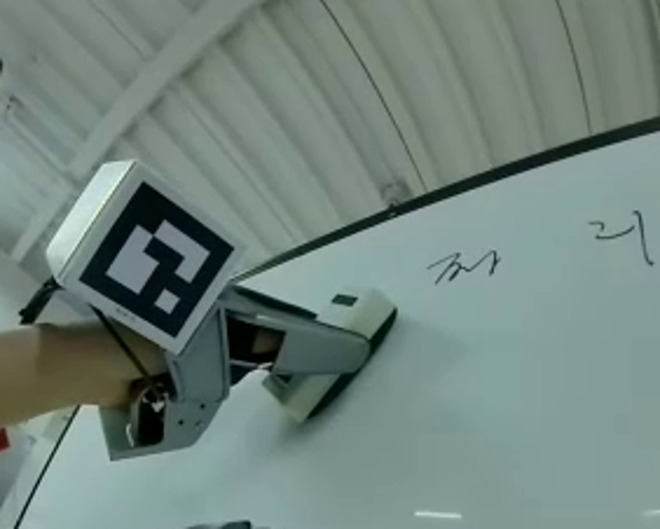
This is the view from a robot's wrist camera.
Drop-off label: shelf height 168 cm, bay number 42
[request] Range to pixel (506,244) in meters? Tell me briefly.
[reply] I'd say 0.275 m.
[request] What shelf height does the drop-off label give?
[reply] 168 cm
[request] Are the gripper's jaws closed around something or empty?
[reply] Closed around something
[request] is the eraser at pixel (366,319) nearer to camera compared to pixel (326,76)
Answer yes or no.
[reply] yes
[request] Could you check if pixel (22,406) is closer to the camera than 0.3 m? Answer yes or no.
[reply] yes
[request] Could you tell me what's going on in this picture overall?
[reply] A hand-held gripper with a black-and-white square marker cube on it is holding an eraser against a whiteboard. There are a couple of dark handwritten marks on the board. A pale, ribbed ceiling is visible above.
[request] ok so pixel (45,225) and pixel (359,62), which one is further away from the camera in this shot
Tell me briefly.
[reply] The more distant is pixel (45,225).
